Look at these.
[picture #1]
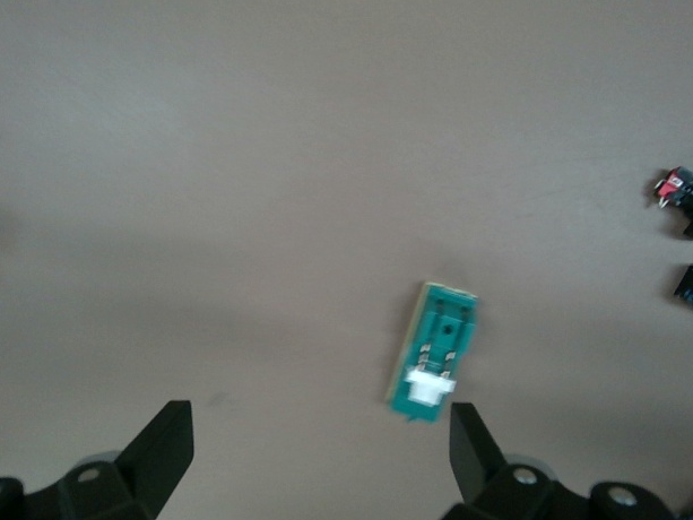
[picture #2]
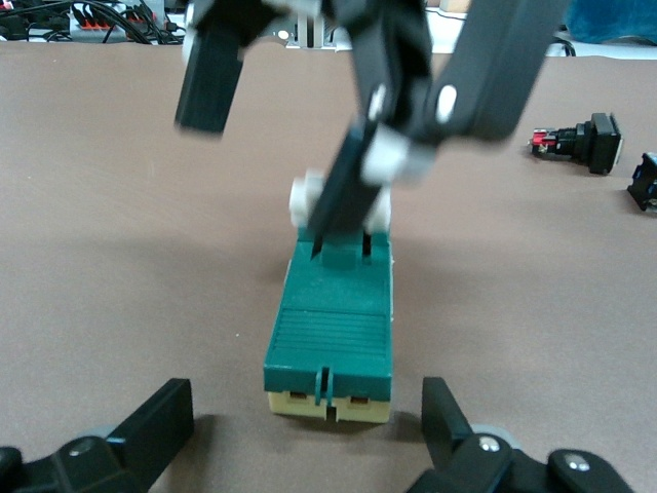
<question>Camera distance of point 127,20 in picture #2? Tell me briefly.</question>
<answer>Approximately 68 centimeters.</answer>
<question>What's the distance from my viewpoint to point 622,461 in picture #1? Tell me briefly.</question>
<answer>Roughly 41 centimeters.</answer>
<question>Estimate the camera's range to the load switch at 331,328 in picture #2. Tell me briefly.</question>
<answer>Close to 14 centimeters.</answer>
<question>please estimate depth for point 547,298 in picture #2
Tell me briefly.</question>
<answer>I'd say 20 centimeters.</answer>
